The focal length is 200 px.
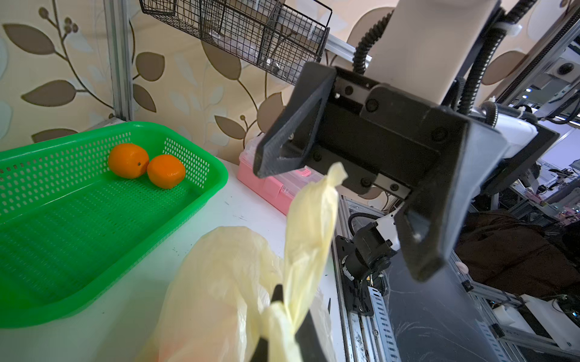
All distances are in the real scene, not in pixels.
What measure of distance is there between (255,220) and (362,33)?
0.527 meters

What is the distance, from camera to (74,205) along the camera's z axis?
38.4 cm

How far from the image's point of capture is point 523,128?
0.254 metres

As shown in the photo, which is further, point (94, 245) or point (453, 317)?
point (453, 317)

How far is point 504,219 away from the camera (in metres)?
1.064

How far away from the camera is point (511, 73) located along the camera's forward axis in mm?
554

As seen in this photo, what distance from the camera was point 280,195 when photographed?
556mm

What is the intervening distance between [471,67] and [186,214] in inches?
16.19

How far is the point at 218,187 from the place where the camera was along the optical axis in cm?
44.8

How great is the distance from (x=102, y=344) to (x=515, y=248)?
1.478m

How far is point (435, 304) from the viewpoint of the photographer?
0.570 m

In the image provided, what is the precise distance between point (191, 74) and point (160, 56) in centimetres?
8.9

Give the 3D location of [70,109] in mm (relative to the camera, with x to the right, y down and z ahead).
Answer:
(-535, -163, 493)

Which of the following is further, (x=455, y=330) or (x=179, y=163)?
(x=455, y=330)

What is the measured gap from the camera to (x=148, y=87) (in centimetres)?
62.6

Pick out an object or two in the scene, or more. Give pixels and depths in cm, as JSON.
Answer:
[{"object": "green basket", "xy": [94, 239], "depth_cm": 35.8}]

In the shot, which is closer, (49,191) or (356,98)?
(356,98)

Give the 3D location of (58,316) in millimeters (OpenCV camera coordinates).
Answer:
(-268, 148, 233)
